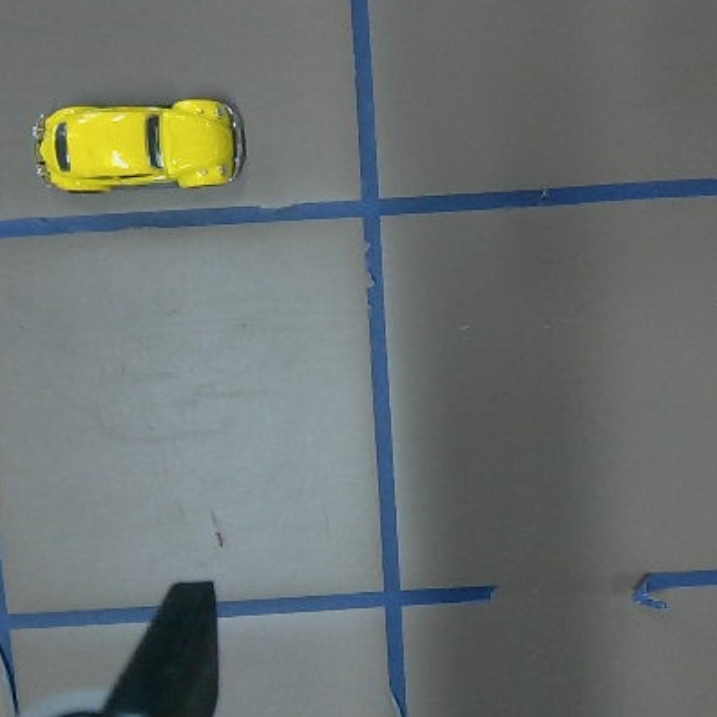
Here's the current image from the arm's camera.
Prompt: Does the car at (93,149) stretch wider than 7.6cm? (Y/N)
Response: N

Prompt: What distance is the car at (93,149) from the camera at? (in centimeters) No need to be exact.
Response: 45cm

